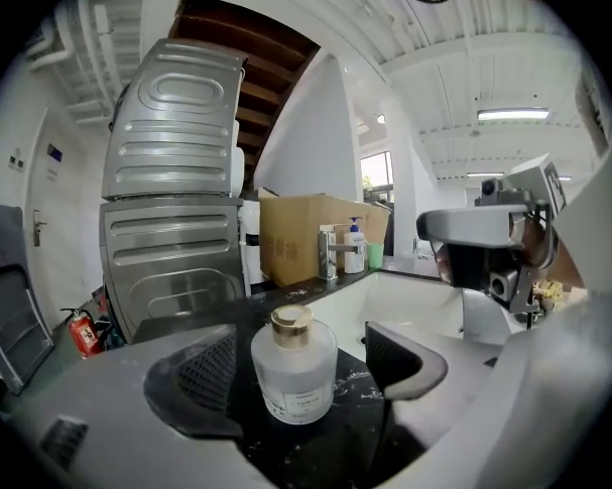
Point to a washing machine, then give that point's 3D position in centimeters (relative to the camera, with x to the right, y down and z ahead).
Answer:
(175, 232), at (-43.9, -4.2, 41.7)

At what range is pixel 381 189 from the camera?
11.395 ft

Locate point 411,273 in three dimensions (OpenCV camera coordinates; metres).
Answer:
(0.374, 0.102, 0.470)

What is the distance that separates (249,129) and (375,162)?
315.0cm

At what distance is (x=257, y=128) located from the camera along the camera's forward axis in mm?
1526

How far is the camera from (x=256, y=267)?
4.034 feet

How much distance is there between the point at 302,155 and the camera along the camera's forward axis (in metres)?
1.381

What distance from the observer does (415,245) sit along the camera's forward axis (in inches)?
46.50

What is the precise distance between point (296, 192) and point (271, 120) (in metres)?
0.985

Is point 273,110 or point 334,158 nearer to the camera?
point 334,158

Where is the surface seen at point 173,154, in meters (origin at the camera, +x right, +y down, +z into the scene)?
(-0.455, -0.315, 0.378)

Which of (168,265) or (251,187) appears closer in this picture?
(168,265)

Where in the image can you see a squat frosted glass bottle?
(294, 376)

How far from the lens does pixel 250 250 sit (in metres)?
1.209

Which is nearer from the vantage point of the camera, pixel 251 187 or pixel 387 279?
pixel 387 279

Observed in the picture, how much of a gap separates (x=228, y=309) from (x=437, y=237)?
385 mm

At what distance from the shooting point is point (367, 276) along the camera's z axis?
0.531 metres

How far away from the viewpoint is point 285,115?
4.961 feet

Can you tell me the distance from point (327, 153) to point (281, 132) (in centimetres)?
87.2
